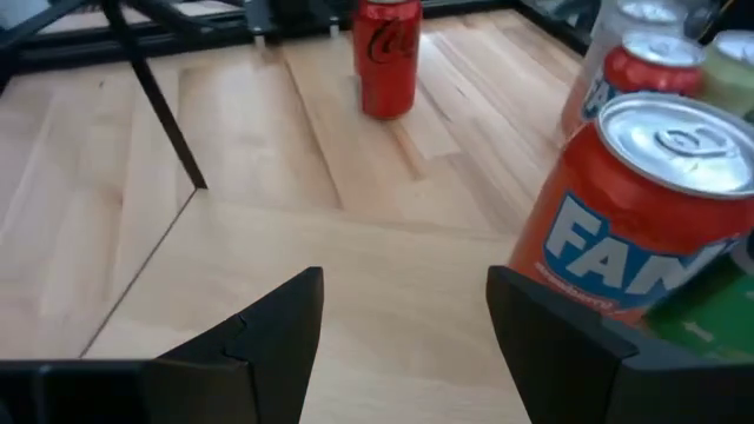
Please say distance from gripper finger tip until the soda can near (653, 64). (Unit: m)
0.271
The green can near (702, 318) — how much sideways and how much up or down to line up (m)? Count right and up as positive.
[0.142, -0.051]
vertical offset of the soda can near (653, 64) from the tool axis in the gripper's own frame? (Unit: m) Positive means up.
0.062
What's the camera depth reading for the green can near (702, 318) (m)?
0.176
